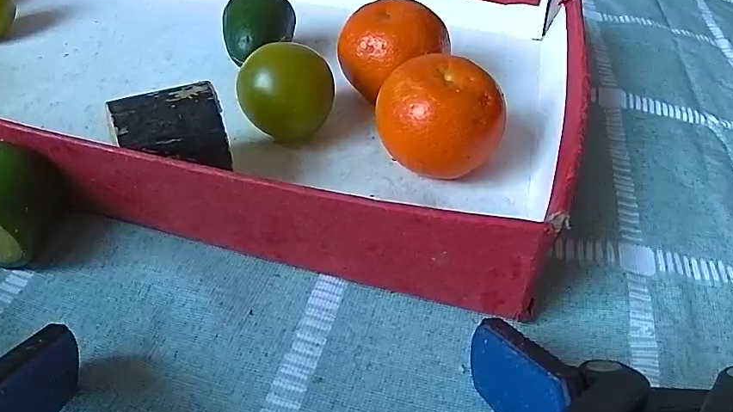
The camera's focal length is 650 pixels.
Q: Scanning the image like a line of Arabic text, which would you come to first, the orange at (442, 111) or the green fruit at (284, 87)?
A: the orange
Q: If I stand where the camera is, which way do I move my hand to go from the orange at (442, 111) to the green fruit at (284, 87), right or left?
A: left
